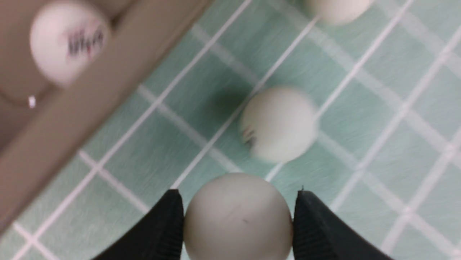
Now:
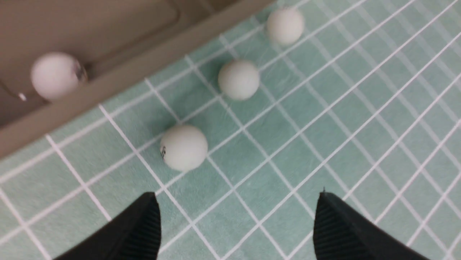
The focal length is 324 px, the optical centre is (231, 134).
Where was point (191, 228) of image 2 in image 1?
hidden
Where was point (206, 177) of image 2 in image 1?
[318, 159]
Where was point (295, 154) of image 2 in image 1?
[445, 90]
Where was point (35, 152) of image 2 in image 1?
[72, 181]
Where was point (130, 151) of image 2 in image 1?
[201, 146]
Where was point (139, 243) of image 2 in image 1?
on the gripper
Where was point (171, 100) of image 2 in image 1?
[240, 52]
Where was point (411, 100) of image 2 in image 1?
out of view
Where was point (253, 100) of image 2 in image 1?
[360, 20]
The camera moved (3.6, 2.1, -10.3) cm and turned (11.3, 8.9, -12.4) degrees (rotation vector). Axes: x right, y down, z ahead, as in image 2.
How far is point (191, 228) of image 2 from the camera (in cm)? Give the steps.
Match in image 1: hidden, so can't triangulate
Estimated depth ≈ 27.3 cm
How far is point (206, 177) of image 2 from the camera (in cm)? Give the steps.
Match in image 1: (318, 159)
Lens distortion: small
With the camera's turn undone = (318, 159) rotated by (-11.3, -8.9, 12.4) degrees = (254, 236)
Shift in y = 236 - 177 = 59 px
Pixels from centre = 236 - 134 = 102 px
Depth = (focal length · move down - pixels from centre · move ahead) / shift = (324 · 2.1 - 102 · (-10.3)) / 59 = (680.4 - (-1050.6)) / 59 = 1731 / 59 = 29.3 cm
